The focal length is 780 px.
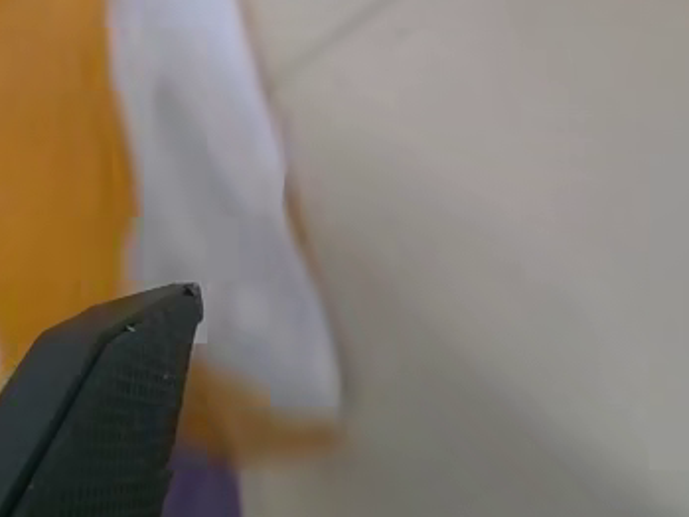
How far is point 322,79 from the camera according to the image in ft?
1.111

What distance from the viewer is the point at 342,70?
1.111 feet

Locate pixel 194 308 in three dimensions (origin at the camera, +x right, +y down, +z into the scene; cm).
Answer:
(-2.0, 0.7, 10.4)

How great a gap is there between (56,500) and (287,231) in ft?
0.830

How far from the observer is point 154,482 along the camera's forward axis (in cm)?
8.7

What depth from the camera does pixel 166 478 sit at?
0.091m

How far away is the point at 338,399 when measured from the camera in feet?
0.939

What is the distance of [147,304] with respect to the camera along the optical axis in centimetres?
9.2

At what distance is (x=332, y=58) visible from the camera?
342 mm

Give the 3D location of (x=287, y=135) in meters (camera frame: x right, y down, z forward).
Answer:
(-0.024, -0.052, 0.332)

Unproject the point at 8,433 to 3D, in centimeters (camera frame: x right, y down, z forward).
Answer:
(-2.8, 1.5, 6.7)

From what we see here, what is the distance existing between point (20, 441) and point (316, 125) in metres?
0.276

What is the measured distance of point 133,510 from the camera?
80mm

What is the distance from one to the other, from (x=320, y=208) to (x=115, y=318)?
0.236 m

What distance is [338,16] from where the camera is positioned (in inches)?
13.81
